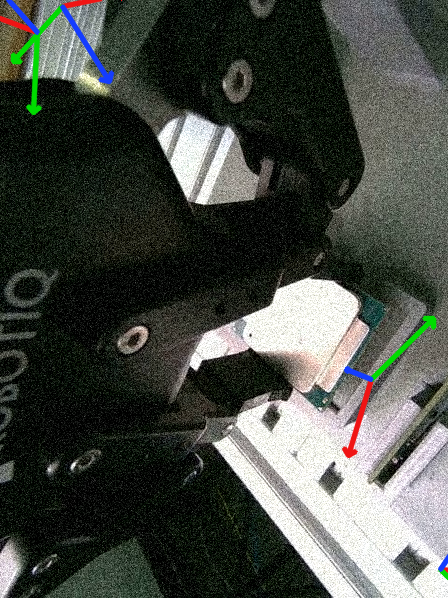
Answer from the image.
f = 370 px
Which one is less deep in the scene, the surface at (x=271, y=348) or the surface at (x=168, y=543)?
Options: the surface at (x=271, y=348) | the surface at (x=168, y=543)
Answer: the surface at (x=271, y=348)
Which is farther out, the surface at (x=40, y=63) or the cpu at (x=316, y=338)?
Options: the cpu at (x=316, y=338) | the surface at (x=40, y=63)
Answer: the surface at (x=40, y=63)
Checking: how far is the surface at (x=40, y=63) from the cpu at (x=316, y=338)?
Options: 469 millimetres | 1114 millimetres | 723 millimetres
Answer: 469 millimetres
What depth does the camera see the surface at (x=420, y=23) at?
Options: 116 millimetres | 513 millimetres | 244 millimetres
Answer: 116 millimetres
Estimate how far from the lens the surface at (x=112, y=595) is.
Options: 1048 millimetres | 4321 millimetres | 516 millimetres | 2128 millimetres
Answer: 1048 millimetres
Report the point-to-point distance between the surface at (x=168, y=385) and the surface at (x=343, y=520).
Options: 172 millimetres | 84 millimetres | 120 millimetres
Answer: 120 millimetres
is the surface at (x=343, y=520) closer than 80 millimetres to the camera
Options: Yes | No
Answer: No
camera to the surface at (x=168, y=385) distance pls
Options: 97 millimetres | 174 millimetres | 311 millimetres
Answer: 97 millimetres
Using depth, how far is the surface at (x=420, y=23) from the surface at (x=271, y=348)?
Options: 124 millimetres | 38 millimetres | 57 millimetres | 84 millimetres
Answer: 124 millimetres
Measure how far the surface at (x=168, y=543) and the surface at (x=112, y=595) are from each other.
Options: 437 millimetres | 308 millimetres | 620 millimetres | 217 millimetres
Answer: 437 millimetres
